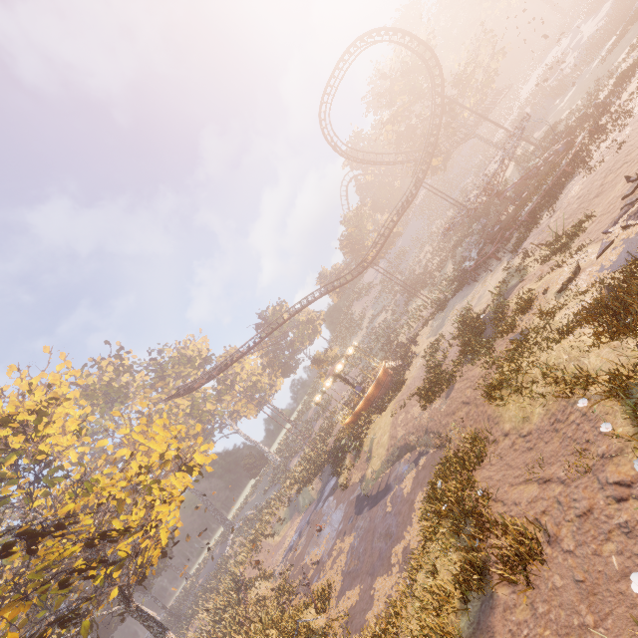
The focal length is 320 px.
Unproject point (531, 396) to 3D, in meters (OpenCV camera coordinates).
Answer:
(5.73, 2.08, 8.59)

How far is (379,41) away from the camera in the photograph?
31109 mm

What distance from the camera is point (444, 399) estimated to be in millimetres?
14945

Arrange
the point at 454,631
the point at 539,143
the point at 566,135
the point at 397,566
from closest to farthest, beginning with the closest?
1. the point at 454,631
2. the point at 397,566
3. the point at 566,135
4. the point at 539,143

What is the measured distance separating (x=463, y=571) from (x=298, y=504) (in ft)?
100

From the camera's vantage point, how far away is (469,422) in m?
11.9

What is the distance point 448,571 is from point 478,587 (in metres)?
1.30

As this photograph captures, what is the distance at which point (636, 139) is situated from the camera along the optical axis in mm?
13625

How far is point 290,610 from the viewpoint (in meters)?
15.5

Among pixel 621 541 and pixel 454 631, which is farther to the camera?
pixel 454 631

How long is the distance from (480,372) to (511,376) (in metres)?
3.71

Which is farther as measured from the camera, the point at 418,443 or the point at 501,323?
the point at 418,443

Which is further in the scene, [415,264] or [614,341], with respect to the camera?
[415,264]

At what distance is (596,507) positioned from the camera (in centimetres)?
540

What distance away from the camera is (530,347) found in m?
10.0

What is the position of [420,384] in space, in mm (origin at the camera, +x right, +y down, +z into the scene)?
(6468, 4174, 20391)

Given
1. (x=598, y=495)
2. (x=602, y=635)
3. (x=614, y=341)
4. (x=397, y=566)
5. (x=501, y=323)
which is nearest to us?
(x=602, y=635)

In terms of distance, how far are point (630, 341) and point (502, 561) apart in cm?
516

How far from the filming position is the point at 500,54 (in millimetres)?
36906

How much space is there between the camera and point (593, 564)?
4.93m

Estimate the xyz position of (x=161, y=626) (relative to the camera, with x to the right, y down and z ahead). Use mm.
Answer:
(-7402, 14499, 15039)

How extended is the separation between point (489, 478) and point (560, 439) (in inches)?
85.9

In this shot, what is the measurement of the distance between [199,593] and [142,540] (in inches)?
1797
